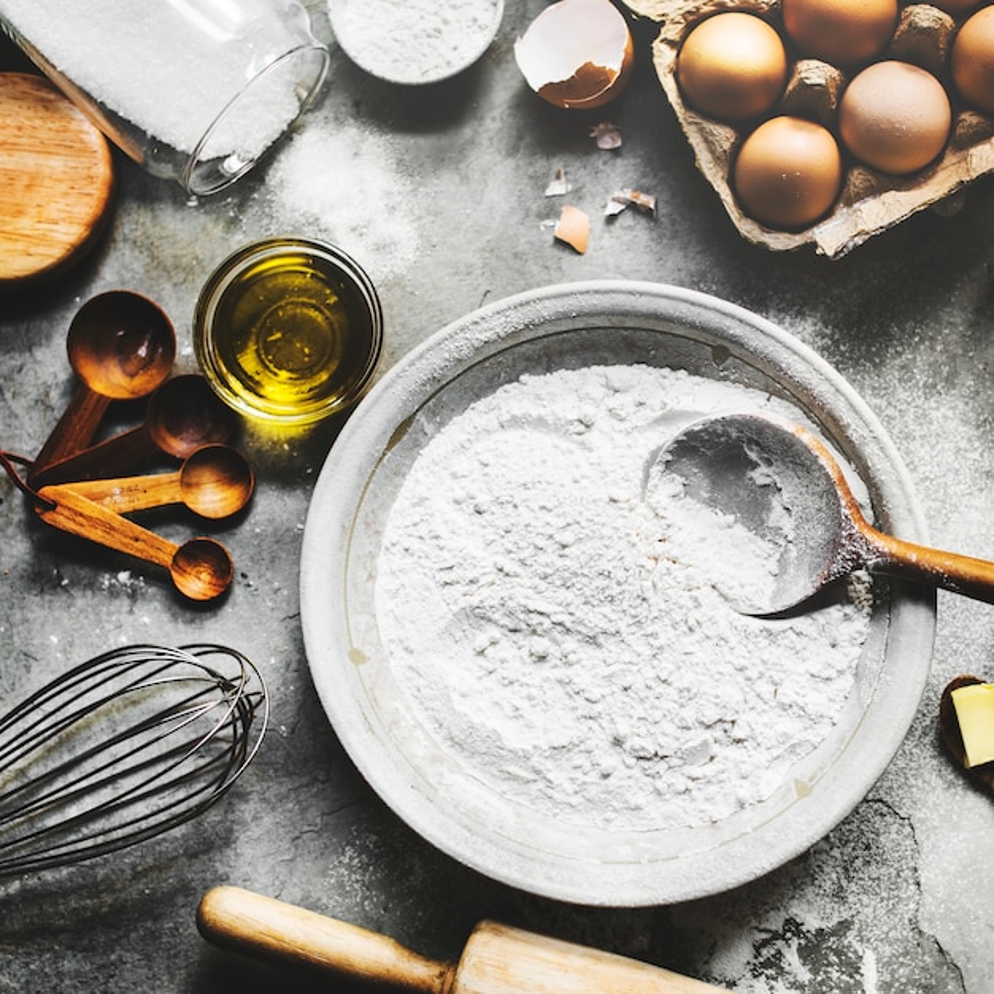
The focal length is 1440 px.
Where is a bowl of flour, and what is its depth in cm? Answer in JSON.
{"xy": [596, 605], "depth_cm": 53.9}
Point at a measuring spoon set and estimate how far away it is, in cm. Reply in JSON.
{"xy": [169, 431], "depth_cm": 59.5}
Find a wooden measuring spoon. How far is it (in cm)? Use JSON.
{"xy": [154, 435], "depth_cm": 58.9}
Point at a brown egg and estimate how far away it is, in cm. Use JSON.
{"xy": [788, 173], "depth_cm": 55.7}
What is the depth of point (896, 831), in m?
0.579
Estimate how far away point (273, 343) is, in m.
0.596
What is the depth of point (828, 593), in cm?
54.8
